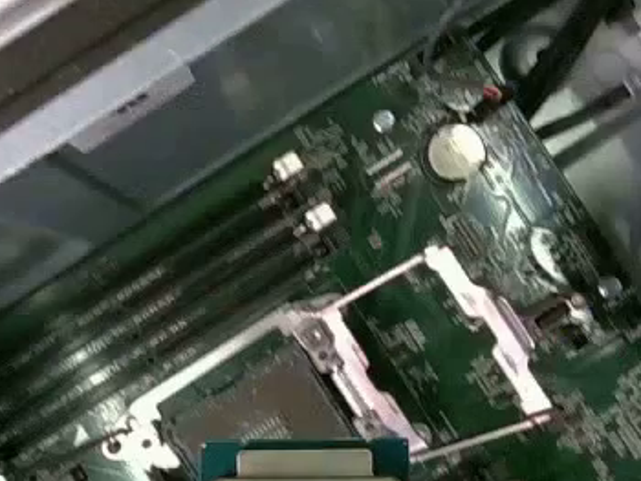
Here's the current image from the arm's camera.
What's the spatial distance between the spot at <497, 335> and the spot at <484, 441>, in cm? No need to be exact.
4 cm
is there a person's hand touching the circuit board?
no, there's no hand in view.
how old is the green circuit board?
can't tell from the photo
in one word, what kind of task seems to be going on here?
assembly
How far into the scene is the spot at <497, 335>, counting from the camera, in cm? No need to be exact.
27 cm
